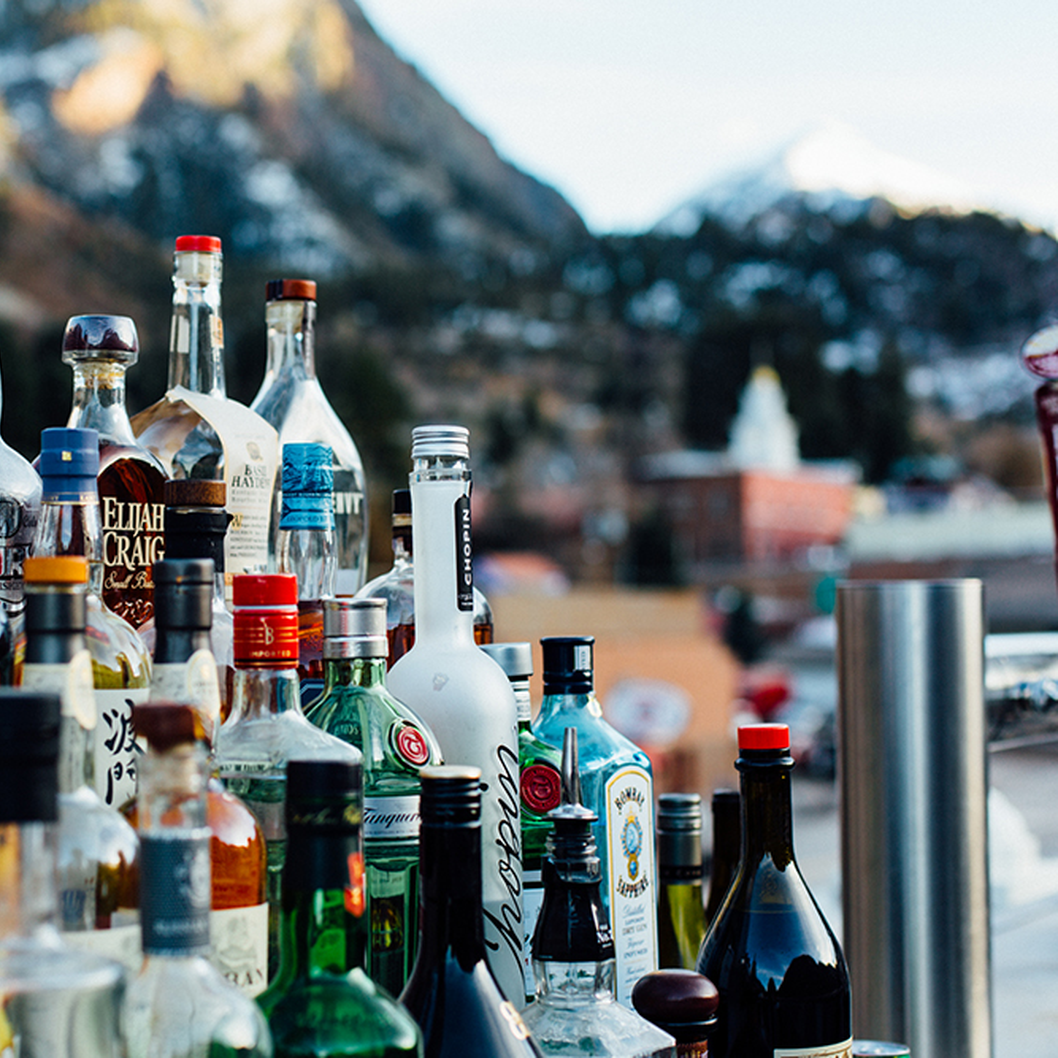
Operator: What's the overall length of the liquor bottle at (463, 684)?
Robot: 0.30 m
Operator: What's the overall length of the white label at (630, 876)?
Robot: 0.13 m
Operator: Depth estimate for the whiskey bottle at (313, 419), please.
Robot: 1.44 m
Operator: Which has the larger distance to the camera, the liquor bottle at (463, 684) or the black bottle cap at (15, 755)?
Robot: the liquor bottle
